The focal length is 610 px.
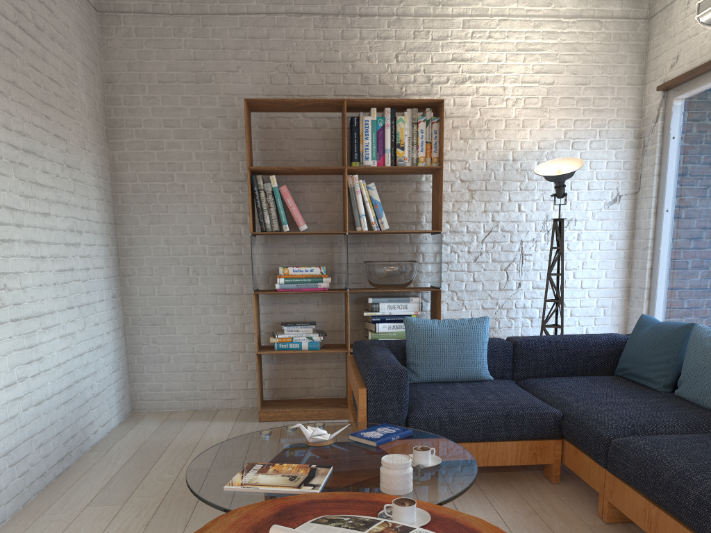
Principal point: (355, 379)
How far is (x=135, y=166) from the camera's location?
435 centimetres

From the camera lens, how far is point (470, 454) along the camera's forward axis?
2.33 m

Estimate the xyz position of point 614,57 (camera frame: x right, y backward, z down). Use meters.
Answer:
(1.89, -4.43, -2.36)

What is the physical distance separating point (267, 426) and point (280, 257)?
4.20ft

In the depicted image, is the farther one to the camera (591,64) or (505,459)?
(591,64)

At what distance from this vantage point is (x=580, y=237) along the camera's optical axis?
4673 millimetres

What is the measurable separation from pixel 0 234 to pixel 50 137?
879 millimetres

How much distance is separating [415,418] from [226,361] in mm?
2146

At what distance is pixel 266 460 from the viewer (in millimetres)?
2299

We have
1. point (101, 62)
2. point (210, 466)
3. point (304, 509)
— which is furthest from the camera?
point (101, 62)

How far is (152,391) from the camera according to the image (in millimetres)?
4687

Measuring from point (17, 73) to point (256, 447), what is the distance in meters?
2.24

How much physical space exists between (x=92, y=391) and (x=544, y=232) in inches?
136

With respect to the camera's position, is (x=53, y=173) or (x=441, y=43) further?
(x=441, y=43)

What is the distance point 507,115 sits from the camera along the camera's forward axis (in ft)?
14.6

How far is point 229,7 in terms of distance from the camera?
4193mm

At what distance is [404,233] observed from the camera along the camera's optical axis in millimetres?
4471

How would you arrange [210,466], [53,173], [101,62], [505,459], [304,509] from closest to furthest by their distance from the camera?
1. [304,509]
2. [210,466]
3. [505,459]
4. [53,173]
5. [101,62]

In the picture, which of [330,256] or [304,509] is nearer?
[304,509]

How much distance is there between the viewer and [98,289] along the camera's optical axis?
4.02m

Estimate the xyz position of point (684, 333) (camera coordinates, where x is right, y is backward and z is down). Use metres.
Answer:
(1.77, -3.26, -0.25)

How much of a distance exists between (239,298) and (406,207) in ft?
4.70

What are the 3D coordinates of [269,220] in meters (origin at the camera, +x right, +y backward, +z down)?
(-0.59, -4.19, -1.10)
